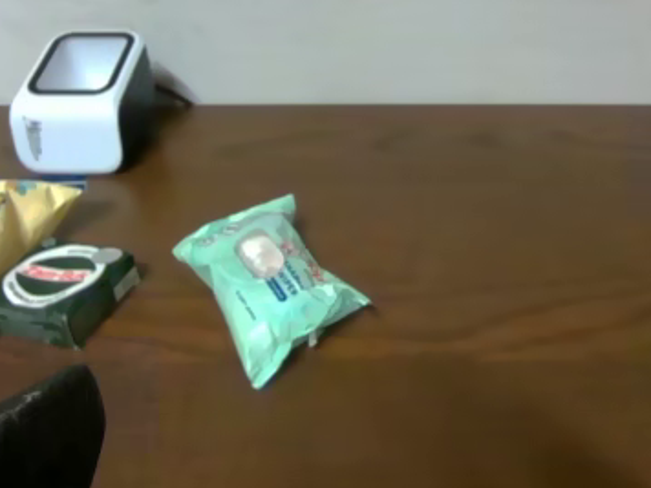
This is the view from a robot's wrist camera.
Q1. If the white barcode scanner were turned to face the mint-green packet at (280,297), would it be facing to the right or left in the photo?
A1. right

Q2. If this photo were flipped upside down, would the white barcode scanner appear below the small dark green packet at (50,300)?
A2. yes

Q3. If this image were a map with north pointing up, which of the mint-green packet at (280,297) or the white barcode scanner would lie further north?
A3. the white barcode scanner

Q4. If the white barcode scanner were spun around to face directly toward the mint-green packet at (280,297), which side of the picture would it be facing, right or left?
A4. right

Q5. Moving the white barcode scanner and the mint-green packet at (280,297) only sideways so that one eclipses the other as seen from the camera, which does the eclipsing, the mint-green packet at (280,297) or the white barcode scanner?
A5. the mint-green packet

